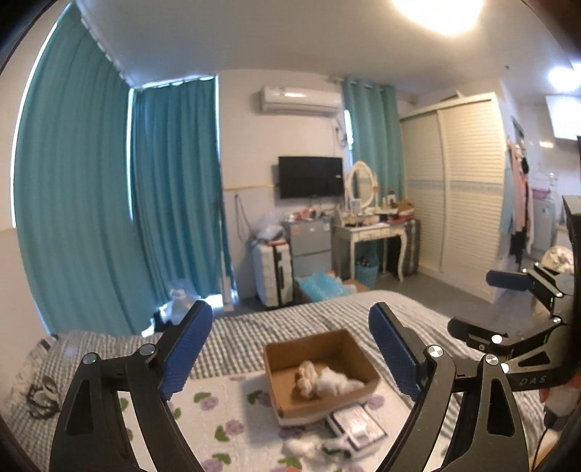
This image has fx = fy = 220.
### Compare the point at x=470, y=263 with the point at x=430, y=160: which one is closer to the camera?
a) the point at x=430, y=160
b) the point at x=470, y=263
b)

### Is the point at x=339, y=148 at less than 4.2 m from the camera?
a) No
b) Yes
b)

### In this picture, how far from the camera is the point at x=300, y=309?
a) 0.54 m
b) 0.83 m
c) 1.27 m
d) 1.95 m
b)

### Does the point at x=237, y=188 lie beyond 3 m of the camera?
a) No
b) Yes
a)

